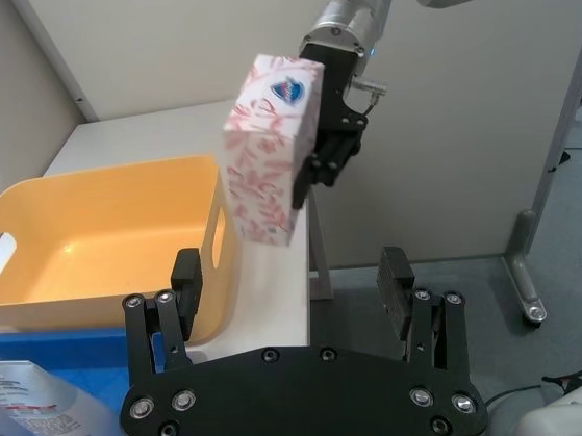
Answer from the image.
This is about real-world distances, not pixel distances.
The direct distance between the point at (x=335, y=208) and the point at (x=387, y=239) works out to 0.216 meters.
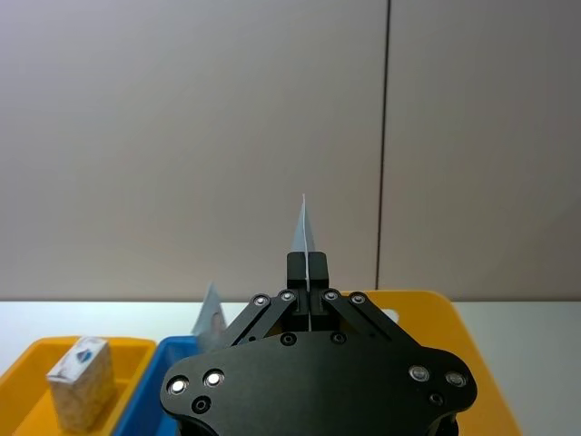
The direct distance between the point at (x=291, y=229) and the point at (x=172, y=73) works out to 0.287 meters.
